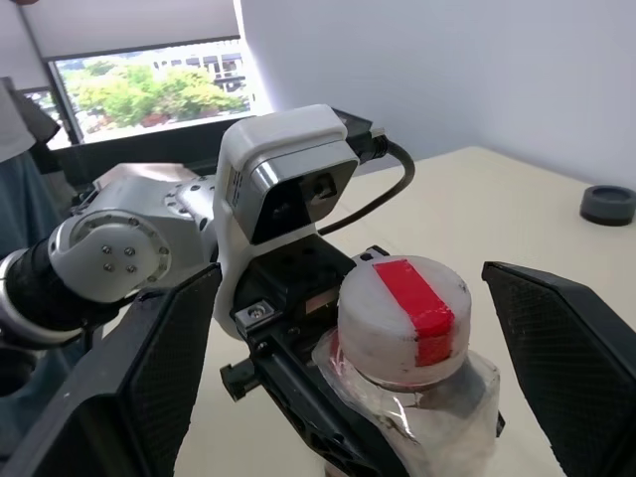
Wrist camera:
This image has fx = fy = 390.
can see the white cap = yes
